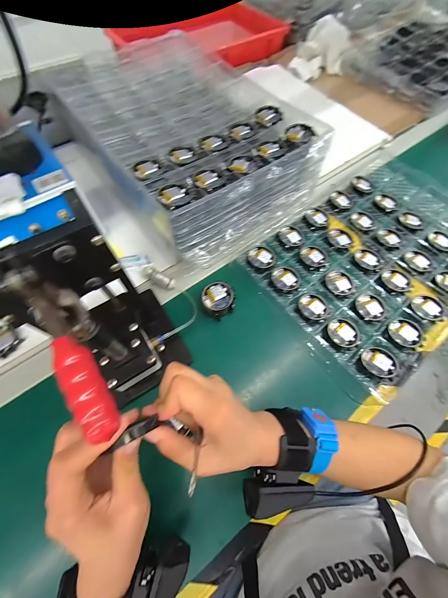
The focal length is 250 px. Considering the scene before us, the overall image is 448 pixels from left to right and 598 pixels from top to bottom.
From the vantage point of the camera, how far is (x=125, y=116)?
42.7 cm

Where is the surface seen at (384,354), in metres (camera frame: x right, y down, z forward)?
(0.225, 0.078, 0.345)

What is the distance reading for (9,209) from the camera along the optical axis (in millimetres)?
291

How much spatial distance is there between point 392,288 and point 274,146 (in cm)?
28.9

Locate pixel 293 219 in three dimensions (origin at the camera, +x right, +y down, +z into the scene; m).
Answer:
(0.127, -0.147, 0.451)

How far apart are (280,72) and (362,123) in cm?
28.2

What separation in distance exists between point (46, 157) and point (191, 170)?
0.212 metres

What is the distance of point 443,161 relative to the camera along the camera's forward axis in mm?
633

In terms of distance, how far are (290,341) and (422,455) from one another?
0.611 ft

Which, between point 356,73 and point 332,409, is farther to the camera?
point 356,73

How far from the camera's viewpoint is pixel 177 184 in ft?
1.086

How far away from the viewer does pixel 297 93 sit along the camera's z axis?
24.46 inches

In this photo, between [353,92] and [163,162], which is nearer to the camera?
[163,162]

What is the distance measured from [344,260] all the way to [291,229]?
0.344 ft

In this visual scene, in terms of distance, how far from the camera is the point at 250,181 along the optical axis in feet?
1.082

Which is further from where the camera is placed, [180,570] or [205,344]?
[205,344]

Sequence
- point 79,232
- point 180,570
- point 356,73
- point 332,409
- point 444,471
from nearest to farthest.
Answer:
1. point 79,232
2. point 180,570
3. point 444,471
4. point 332,409
5. point 356,73

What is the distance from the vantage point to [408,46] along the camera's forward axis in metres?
0.718

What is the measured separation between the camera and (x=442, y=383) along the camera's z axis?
3.416 ft

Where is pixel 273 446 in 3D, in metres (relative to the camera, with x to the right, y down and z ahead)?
(0.046, 0.137, 0.228)

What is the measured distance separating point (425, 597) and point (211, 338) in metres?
0.341

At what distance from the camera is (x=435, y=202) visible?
47.8 cm

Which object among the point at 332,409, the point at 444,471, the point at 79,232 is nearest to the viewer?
the point at 79,232
